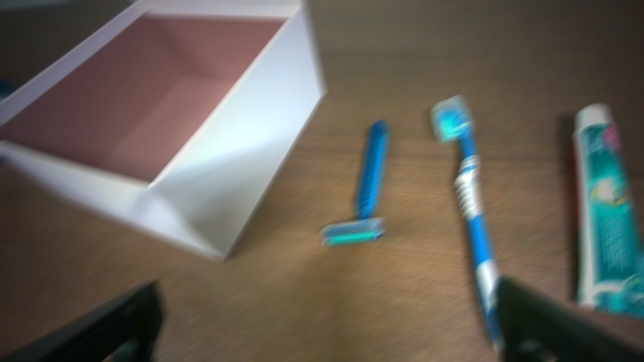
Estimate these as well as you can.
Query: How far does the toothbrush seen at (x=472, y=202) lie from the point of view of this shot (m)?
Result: 0.215 metres
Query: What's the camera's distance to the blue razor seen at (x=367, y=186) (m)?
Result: 0.246 metres
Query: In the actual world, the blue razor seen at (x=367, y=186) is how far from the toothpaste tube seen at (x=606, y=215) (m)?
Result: 0.143 metres
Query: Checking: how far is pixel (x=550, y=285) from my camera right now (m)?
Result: 0.186 metres
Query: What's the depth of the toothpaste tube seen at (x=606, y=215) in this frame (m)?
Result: 0.187 metres
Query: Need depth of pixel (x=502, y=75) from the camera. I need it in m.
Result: 0.299 metres
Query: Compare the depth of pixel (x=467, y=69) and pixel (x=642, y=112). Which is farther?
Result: pixel (x=467, y=69)
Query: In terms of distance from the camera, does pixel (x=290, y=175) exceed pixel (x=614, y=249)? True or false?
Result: true
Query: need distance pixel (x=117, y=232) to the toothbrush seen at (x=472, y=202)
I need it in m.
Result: 0.279 metres
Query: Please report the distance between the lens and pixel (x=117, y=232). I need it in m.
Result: 0.273 metres
